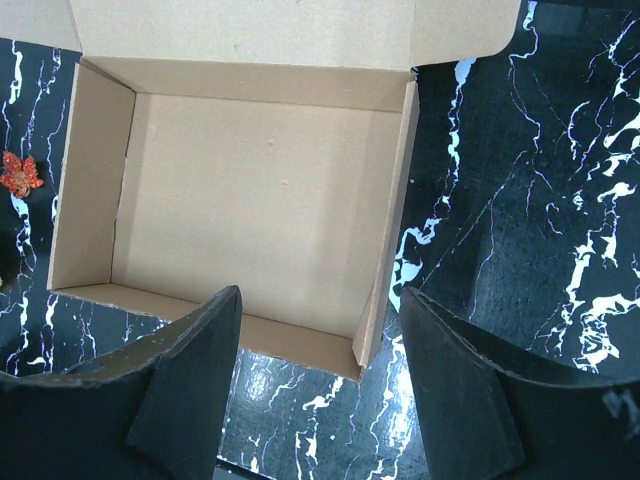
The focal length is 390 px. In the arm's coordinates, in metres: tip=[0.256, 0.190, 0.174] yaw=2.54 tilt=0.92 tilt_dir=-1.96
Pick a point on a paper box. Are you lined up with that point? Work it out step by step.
Paper box: at (241, 135)
Where the gripper would land, going straight down: (378, 274)
Offset right in the picture ~ -0.113 m
Offset up in the picture ~ 0.117 m
Picture right, in the arm's axes = (cos(yaw), sin(yaw)) = (cos(2.54), sin(2.54)) = (-0.824, 0.566)
Picture up, in the arm's axes = (-sin(yaw), cos(yaw)) = (-0.566, -0.824)
Move = offset right * picture right + offset up * picture up = -0.113 * (-0.824, 0.566) + 0.117 * (-0.566, -0.824) = (0.027, -0.160) m
New position = tip + move = (0.256, 0.190) + (0.027, -0.160) = (0.283, 0.030) m
Length of the move = sqrt(0.027**2 + (-0.160)**2) = 0.162 m
Lined up (within 0.02 m)? 0.162 >= 0.02, so no
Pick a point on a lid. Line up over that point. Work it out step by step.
Lid: at (354, 34)
Where the gripper would land, going straight down: (378, 274)
Offset right in the picture ~ -0.002 m
Offset up in the picture ~ 0.149 m
Picture right, in the arm's axes = (cos(yaw), sin(yaw)) = (cos(2.54), sin(2.54)) = (-0.824, 0.566)
Picture up, in the arm's axes = (-sin(yaw), cos(yaw)) = (-0.566, -0.824)
Move = offset right * picture right + offset up * picture up = -0.002 * (-0.824, 0.566) + 0.149 * (-0.566, -0.824) = (-0.083, -0.124) m
New position = tip + move = (0.256, 0.190) + (-0.083, -0.124) = (0.173, 0.066) m
Length of the move = sqrt((-0.083)**2 + (-0.124)**2) = 0.149 m
Lined up before moving (within 0.02 m)? 0.149 >= 0.02, so no
